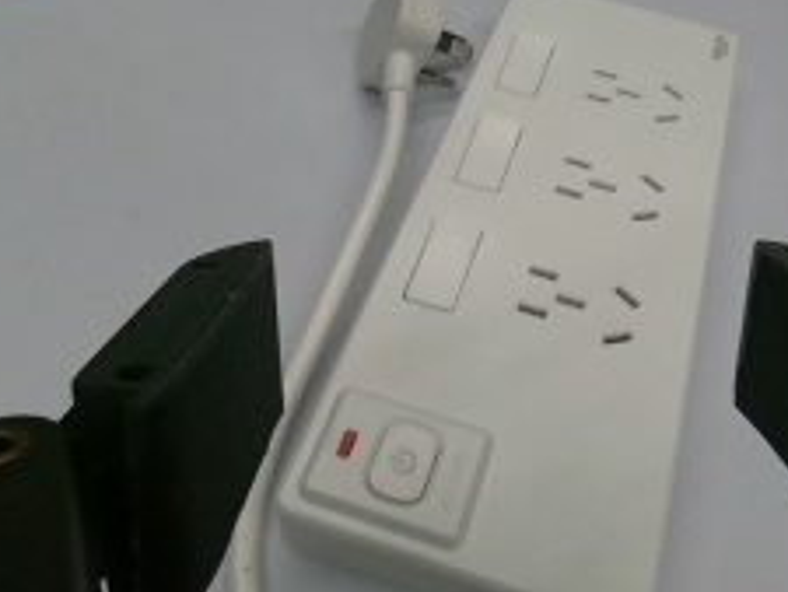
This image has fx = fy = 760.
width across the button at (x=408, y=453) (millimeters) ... 13
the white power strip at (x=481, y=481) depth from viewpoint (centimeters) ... 17.6
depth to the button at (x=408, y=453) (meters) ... 0.176
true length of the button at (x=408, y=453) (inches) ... 0.7
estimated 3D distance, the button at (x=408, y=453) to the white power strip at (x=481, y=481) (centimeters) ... 1.8
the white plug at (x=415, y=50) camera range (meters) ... 0.259
